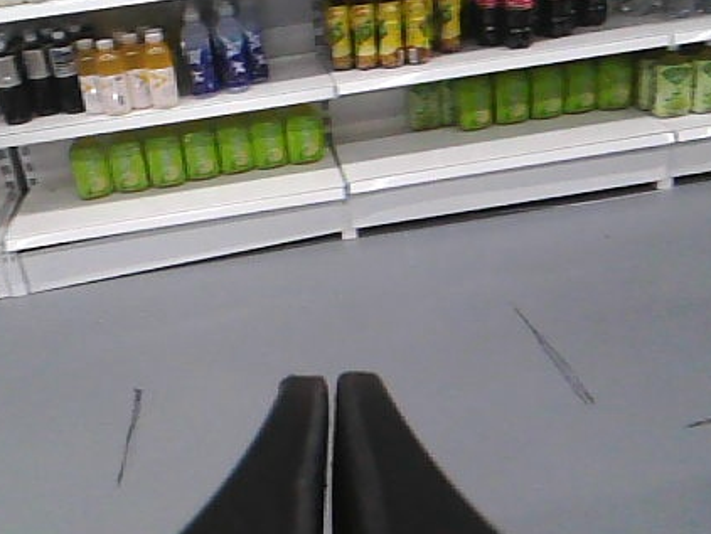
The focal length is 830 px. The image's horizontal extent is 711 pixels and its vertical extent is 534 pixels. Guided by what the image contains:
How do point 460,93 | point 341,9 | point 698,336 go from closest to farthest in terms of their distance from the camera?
point 698,336
point 341,9
point 460,93

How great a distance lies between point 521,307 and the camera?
188.5 centimetres

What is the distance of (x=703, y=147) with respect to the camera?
2304mm

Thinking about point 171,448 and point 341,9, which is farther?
point 341,9

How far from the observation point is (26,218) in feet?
7.273

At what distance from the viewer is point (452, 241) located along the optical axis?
7.188ft

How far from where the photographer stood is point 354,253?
218.9cm

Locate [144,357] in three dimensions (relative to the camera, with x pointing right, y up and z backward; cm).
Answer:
(-47.1, -20.3, -185.3)

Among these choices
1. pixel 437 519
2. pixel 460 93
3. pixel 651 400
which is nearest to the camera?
pixel 437 519

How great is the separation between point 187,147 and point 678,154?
1.334 m

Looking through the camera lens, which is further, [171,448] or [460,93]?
[460,93]

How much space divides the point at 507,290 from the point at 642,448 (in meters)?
0.569

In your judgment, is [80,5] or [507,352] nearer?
[507,352]

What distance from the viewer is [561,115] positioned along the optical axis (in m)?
2.444

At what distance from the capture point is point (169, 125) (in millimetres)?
2240

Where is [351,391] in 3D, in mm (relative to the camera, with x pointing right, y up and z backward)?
(-1, -17, -114)

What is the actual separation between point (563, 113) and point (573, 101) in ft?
0.143

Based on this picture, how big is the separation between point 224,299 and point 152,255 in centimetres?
27.6

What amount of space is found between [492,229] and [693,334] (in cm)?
63.1

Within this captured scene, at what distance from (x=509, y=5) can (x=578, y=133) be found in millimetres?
415

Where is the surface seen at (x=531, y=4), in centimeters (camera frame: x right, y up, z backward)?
(45.5, 68.3, -215.9)

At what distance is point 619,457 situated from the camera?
144.5cm

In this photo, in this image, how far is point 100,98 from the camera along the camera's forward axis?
206.2 centimetres
